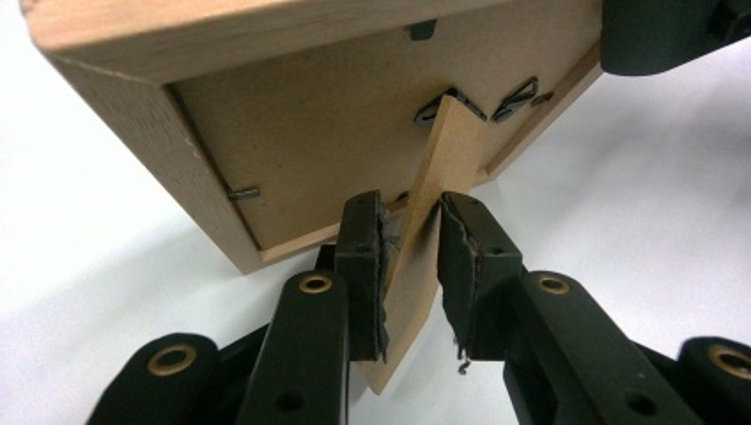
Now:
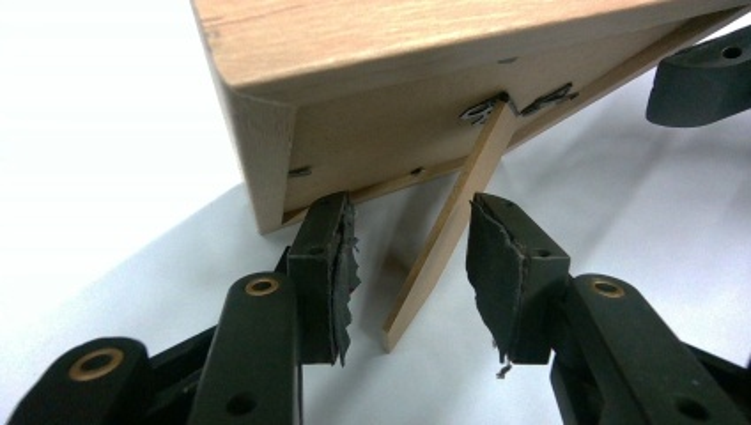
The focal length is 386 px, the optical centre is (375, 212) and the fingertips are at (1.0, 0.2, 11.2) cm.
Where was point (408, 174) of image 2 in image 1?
[394, 200]
